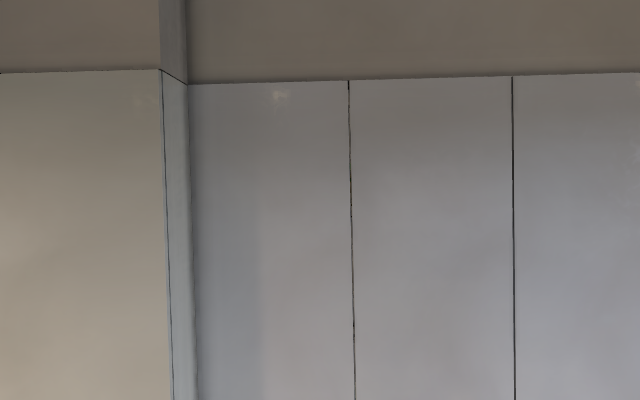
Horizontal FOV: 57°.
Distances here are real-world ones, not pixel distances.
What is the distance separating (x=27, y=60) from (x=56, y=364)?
525 mm

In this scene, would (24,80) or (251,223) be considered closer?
(24,80)

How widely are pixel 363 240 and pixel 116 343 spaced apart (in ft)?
1.636

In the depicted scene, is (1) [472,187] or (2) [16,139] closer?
(2) [16,139]

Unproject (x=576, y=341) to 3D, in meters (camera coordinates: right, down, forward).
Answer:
(0.516, 0.285, 1.198)

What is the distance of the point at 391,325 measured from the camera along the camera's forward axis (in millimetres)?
1204

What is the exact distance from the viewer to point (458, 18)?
3.891 feet

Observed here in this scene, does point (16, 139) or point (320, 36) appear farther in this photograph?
point (320, 36)

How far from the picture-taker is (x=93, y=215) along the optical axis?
1.017 meters

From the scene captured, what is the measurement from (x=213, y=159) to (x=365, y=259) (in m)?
0.365

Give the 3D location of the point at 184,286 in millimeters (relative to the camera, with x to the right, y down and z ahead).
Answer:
(-259, 165, 1139)

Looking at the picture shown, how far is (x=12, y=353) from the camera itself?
3.386 feet

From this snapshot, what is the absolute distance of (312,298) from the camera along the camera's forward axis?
1.204 metres

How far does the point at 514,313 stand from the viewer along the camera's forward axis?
1201 mm

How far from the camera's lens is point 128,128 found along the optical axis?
3.310 feet

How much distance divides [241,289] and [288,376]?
202 millimetres

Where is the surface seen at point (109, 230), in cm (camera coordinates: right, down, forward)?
(-36.0, 5.2, 101.8)

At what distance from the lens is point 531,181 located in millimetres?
1184

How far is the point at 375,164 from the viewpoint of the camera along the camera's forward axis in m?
1.188

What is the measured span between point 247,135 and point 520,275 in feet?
2.017

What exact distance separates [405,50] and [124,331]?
0.749 m
